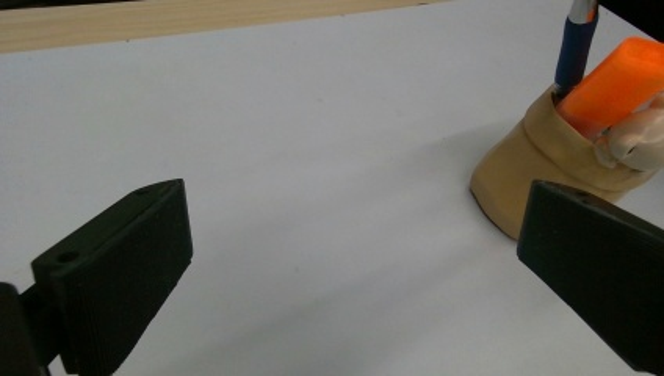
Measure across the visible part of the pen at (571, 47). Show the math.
Real span ~ 1.2 cm
Edge pixels: (562, 45), (587, 52)
Span in pixels = sqrt((587 - 562)**2 + (52 - 45)**2) = 26 px
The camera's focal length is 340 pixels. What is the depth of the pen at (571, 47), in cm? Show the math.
Depth = focal length * real span / span in pixels = 340 * 1.2 / 26 = 15.7 cm
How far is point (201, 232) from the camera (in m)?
0.186
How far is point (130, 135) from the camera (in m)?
0.214
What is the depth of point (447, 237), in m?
0.211
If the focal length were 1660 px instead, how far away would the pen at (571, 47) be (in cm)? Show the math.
Depth = focal length * real span / span in pixels = 1660 * 1.2 / 26 = 76.6 cm
